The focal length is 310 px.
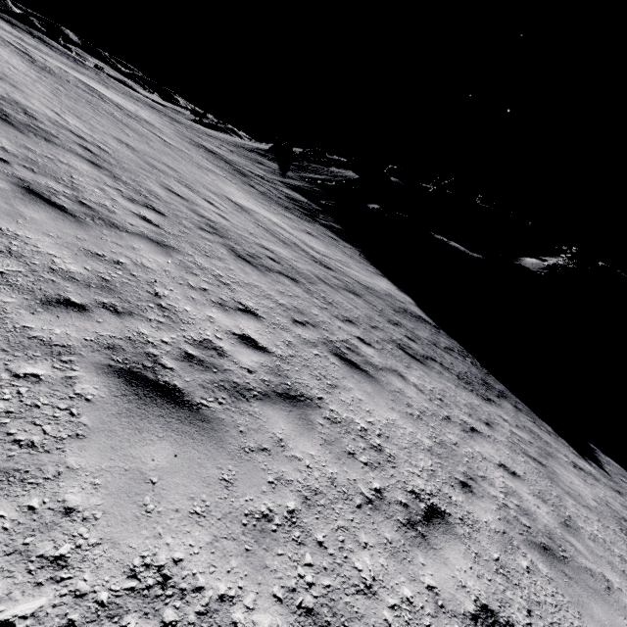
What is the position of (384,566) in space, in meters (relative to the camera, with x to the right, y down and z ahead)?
(0.64, 2.28, 2.82)

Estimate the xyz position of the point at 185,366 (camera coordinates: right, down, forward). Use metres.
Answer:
(-1.45, 0.60, 3.54)

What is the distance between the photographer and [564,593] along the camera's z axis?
401 centimetres

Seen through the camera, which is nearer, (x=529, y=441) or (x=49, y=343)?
(x=49, y=343)

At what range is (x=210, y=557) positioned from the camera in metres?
2.10

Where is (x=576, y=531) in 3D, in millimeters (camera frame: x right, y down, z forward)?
(4864, 4031, 5797)

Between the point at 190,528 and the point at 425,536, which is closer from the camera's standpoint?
the point at 190,528

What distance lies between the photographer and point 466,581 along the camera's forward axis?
3234 mm

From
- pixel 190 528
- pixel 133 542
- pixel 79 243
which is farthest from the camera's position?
pixel 79 243

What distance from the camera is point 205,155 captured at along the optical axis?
2423cm

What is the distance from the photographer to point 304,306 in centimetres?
800

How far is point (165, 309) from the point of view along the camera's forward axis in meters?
4.28

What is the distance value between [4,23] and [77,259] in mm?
55822

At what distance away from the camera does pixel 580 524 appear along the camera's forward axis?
617 centimetres

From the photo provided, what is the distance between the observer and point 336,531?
285 cm

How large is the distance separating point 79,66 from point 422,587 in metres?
58.8

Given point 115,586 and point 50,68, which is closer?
point 115,586

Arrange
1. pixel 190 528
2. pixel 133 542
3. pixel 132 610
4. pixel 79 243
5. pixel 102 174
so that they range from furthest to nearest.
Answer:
1. pixel 102 174
2. pixel 79 243
3. pixel 190 528
4. pixel 133 542
5. pixel 132 610

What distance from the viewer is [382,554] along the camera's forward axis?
2.92 m

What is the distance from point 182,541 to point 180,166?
16.6m

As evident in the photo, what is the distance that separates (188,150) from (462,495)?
2445 centimetres

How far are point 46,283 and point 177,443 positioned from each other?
2357mm

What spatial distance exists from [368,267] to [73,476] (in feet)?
62.3
